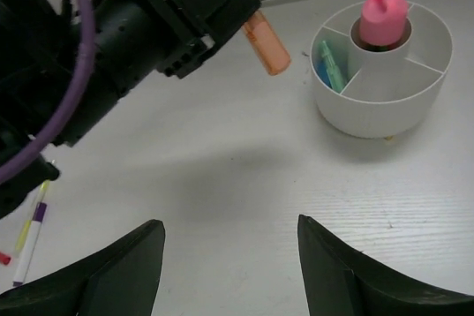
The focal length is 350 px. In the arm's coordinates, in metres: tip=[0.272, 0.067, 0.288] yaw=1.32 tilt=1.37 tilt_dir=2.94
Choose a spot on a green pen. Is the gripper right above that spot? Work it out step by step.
Green pen: at (338, 80)
Spot straight below the gripper: (301, 309)
Gap right in the picture ≈ 0.072 m
Gap up in the picture ≈ 0.237 m
Picture right, in the arm's axes = (cos(yaw), sin(yaw)) = (cos(1.32), sin(1.32)) = (0.248, 0.969)
Picture up, in the arm's axes = (-sin(yaw), cos(yaw)) = (-0.969, 0.248)
Move = gap right * picture right + gap up * picture up = 0.072 * (0.248, 0.969) + 0.237 * (-0.969, 0.248) = (-0.212, 0.129) m
New position = tip + move = (0.272, 0.067) + (-0.212, 0.129) = (0.060, 0.196) m
Distance to move = sqrt((-0.212)^2 + 0.129^2) = 0.248 m
Lined up (within 0.02 m)? 0.248 >= 0.02, so no
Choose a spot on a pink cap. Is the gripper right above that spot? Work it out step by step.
Pink cap: at (385, 9)
Spot straight below the gripper: (301, 309)
Gap right in the picture ≈ 0.116 m
Gap up in the picture ≈ 0.236 m
Picture right, in the arm's axes = (cos(yaw), sin(yaw)) = (cos(1.32), sin(1.32)) = (0.248, 0.969)
Picture up, in the arm's axes = (-sin(yaw), cos(yaw)) = (-0.969, 0.248)
Move = gap right * picture right + gap up * picture up = 0.116 * (0.248, 0.969) + 0.236 * (-0.969, 0.248) = (-0.200, 0.171) m
New position = tip + move = (0.272, 0.067) + (-0.200, 0.171) = (0.072, 0.238) m
Distance to move = sqrt((-0.200)^2 + 0.171^2) = 0.263 m
Lined up (within 0.02 m)? 0.263 >= 0.02, so no
